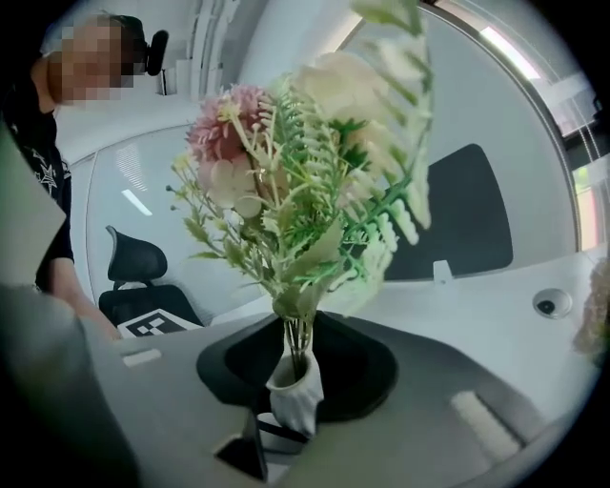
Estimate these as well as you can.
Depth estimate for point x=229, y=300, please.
0.827 m

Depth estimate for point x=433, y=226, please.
0.241 m

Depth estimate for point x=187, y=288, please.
0.727 m

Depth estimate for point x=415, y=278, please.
0.309 m

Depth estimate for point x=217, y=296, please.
0.802 m

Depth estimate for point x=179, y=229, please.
0.767 m

